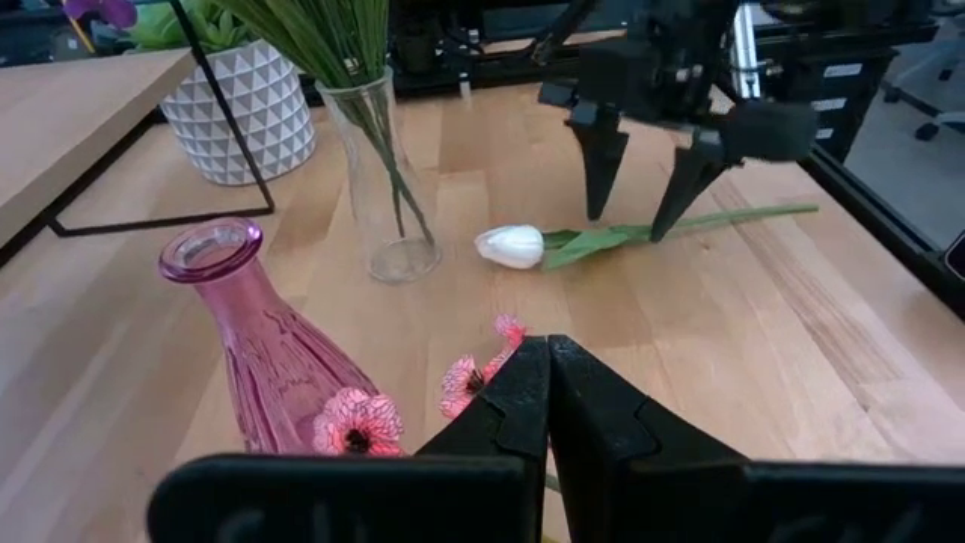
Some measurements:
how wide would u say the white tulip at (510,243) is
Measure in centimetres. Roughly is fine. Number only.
3
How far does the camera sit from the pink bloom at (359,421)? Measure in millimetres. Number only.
174
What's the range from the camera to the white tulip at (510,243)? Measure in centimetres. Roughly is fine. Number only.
35
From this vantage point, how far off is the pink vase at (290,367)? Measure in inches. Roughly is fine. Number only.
8
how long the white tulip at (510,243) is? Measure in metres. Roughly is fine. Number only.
0.05
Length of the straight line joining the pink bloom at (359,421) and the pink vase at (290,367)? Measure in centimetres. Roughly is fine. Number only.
5
